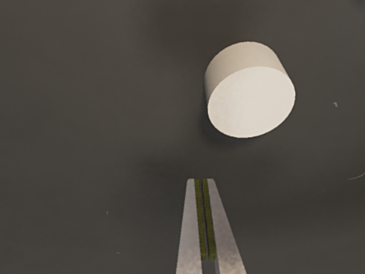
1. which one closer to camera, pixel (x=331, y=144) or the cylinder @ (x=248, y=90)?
the cylinder @ (x=248, y=90)
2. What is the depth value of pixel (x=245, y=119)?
~18.4 centimetres
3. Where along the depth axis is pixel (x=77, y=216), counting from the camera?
~32.4 centimetres
